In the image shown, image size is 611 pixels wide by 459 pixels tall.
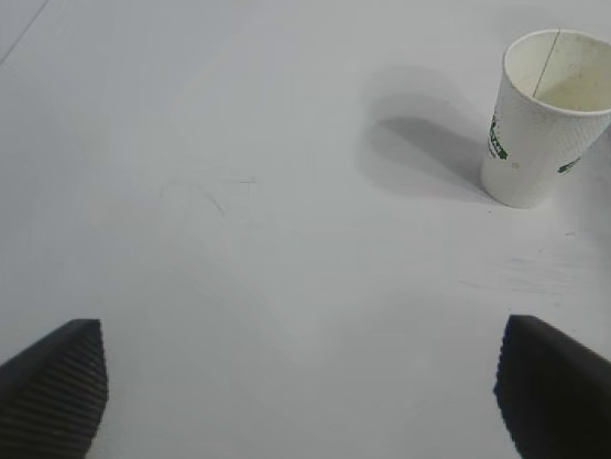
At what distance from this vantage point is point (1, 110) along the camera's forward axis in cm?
52.3

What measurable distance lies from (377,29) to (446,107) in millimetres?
131

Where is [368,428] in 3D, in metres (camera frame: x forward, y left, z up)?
(0.359, -0.039, -0.125)

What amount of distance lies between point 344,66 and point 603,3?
0.311 m

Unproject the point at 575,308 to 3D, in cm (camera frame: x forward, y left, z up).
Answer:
(40.5, -19.1, -5.6)

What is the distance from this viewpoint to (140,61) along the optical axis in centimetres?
56.4

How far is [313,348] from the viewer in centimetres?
39.0

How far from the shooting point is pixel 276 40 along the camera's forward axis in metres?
0.585

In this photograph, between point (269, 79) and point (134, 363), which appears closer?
point (134, 363)

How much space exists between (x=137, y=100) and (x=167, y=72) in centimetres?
4.7

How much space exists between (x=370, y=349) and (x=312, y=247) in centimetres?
9.3

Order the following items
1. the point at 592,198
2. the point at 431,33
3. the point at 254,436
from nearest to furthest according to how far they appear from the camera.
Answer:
the point at 254,436 → the point at 592,198 → the point at 431,33

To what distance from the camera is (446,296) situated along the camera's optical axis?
414 millimetres

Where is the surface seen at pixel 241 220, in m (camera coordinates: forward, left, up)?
(0.453, 0.051, 0.007)

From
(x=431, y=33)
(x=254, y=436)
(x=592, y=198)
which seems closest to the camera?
(x=254, y=436)

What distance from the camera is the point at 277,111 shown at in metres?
0.526

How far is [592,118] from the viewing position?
1.179 ft

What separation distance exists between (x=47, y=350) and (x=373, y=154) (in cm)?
41.7

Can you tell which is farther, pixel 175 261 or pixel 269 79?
pixel 269 79

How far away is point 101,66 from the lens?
55.9cm

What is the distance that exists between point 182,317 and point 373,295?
0.138 metres

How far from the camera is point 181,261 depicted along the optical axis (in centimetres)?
43.1
